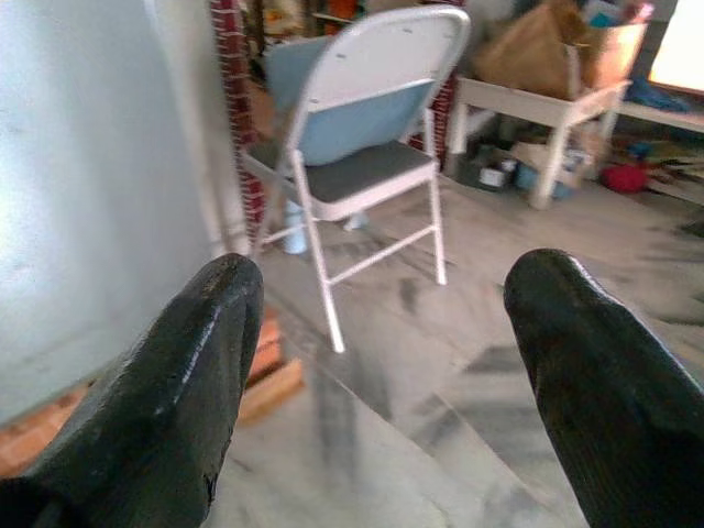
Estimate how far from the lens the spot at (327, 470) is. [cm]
88 cm
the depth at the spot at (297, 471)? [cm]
88 cm
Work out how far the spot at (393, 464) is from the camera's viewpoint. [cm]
89 cm
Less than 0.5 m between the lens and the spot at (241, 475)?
no
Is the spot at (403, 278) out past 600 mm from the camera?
yes
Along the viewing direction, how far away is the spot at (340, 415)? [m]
0.98 m
